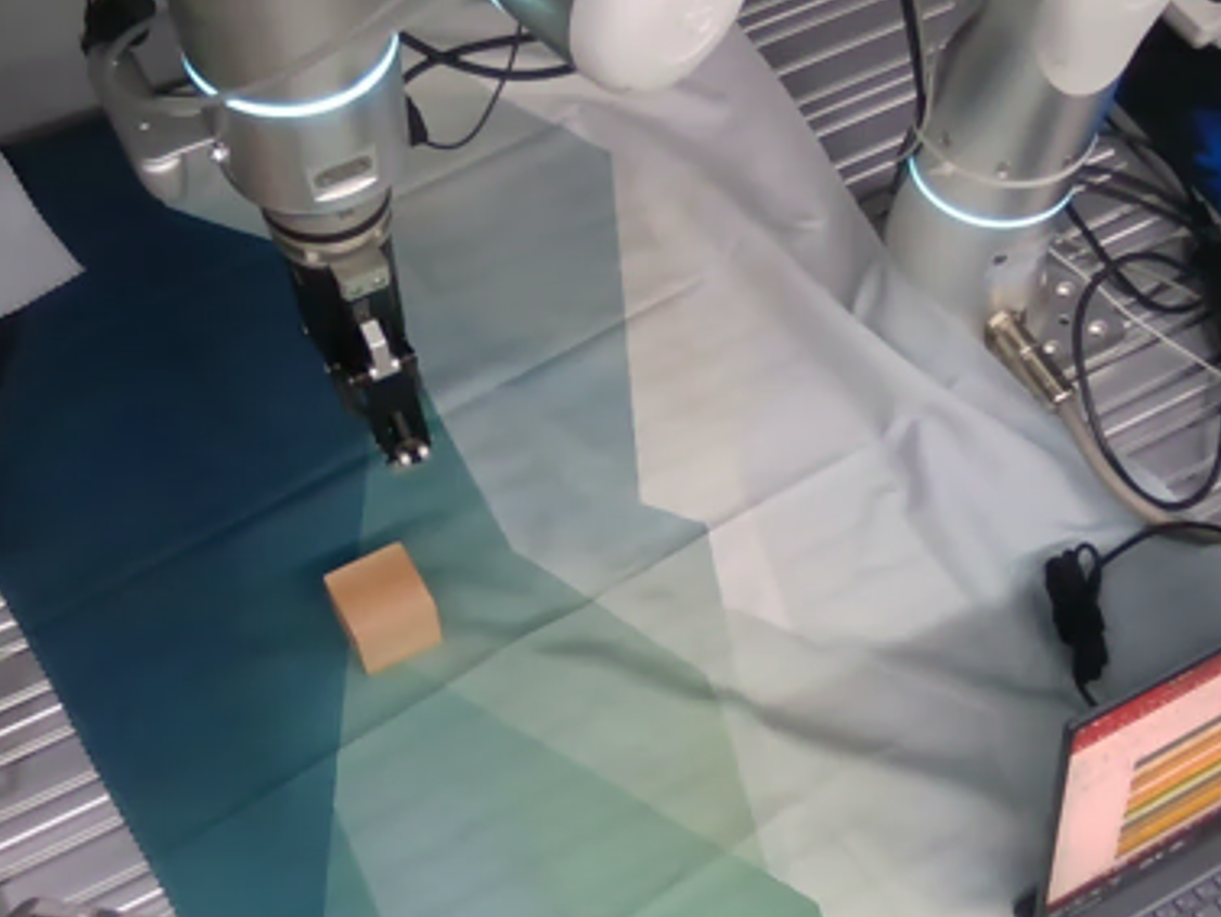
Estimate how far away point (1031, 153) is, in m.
1.018
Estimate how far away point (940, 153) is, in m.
1.052
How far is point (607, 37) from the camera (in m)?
0.621
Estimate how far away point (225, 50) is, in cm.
65.0
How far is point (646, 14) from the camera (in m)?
0.618
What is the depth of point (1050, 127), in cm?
99.8
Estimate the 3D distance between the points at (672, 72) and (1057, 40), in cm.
37.3
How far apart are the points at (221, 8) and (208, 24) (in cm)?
1.5
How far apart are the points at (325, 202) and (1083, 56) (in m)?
0.502
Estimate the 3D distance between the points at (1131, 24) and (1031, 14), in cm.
7.2
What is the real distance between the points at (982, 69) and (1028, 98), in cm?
3.5
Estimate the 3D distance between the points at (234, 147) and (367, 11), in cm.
9.9
